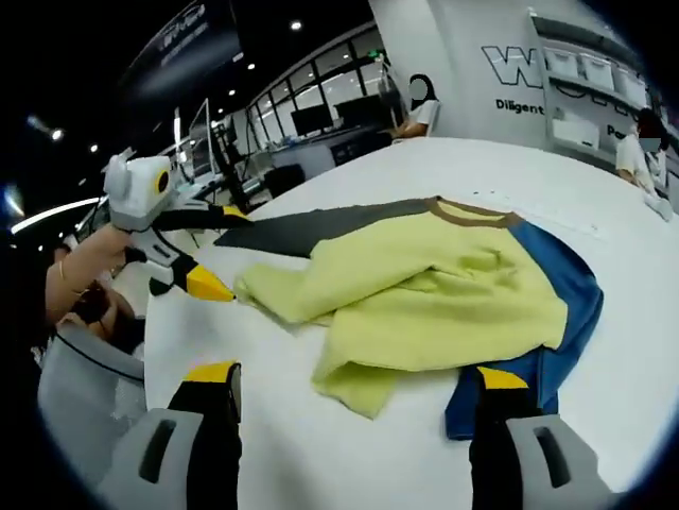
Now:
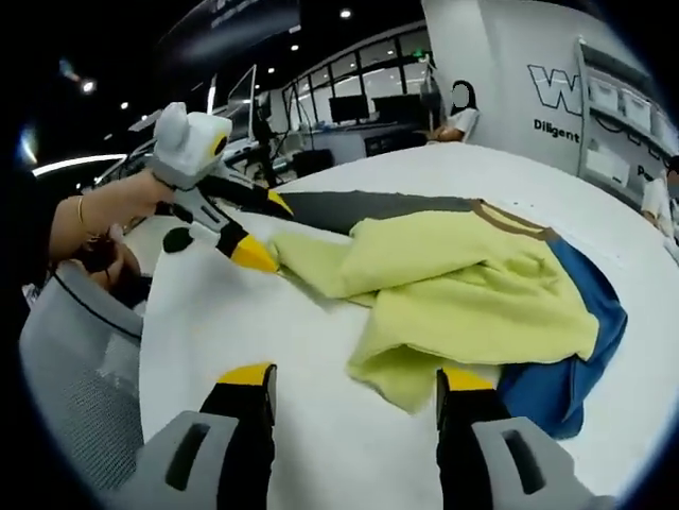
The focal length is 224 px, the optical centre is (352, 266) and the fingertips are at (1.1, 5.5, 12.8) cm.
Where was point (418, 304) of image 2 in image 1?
[371, 318]
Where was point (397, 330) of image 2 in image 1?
[350, 347]
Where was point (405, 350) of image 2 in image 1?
[356, 365]
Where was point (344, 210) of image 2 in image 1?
[304, 232]
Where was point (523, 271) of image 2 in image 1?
[480, 266]
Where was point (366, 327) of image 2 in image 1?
[325, 346]
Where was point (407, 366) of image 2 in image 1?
[366, 378]
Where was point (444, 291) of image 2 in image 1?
[396, 302]
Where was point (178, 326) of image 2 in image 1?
[172, 364]
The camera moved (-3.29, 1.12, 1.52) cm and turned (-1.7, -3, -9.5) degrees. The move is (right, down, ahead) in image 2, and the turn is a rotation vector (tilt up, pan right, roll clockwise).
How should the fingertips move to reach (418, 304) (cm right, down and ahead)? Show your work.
Match in image 1: (371, 318)
Lens distortion: small
Without the rotation = (371, 318) rotated by (1.7, 3, 9.5) degrees = (374, 315)
Parallax in x = 374 - 418 = -44 px
Pixels from centre = 374 - 352 = 22 px
Depth = (focal length · move right - pixels from centre · move ahead) / parallax = (224 · (-3.29) - 22 · 1.52) / (-44) = (-736.96 - 33.44) / (-44) = -770.4 / (-44) = 17.5 cm
Right of the camera ≈ 5.4 cm
Down from the camera ≈ 3.1 cm
From the fingertips = (right, down, depth) - fingertips = (5.4, 3.1, 17.5) - (1.1, 5.5, 12.8) = (4.3, -2.4, 4.7) cm
Is that point where the fingertips would close? no
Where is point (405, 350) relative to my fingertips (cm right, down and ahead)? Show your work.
Match in image 1: (356, 365)
Lens distortion: too large to triangulate
Depth ≈ 14.3 cm
Right of the camera ≈ 3.7 cm
Down from the camera ≈ 5.8 cm
From the fingertips = (right, down, depth) - fingertips = (3.7, 5.8, 14.3) - (1.1, 5.5, 12.8) = (2.6, 0.3, 1.5) cm
Is that point where the fingertips would close? no
